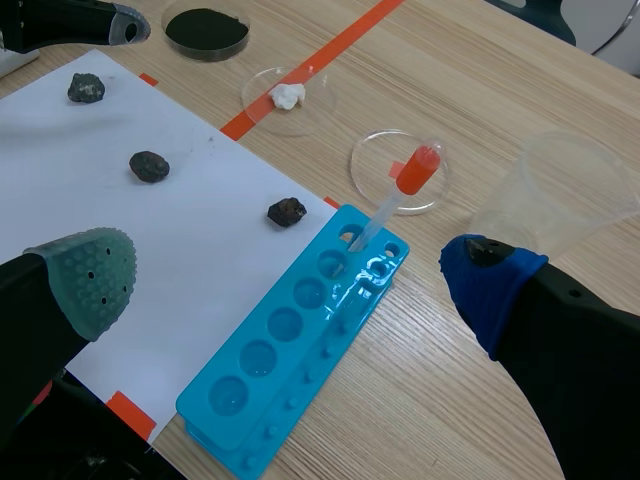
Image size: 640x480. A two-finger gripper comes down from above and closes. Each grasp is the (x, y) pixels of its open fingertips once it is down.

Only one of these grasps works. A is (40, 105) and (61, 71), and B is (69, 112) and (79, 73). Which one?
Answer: B

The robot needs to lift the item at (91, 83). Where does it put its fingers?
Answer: [[72, 71], [102, 114]]

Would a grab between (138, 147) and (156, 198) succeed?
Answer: Yes

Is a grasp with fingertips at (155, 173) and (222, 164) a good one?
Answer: No

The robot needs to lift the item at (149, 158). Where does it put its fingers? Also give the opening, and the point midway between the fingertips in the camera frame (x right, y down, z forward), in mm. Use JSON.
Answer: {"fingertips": [[141, 149], [159, 194]], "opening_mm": 48, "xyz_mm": [-142, -54, 313]}

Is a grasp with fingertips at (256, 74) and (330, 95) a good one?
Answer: No

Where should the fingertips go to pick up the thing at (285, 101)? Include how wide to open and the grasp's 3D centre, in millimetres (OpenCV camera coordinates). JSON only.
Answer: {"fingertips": [[248, 89], [323, 112]], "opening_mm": 75, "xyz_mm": [-38, -129, 368]}

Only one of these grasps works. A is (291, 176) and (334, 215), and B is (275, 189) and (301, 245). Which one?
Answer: B

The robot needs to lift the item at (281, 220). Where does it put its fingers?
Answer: [[280, 196], [295, 238]]

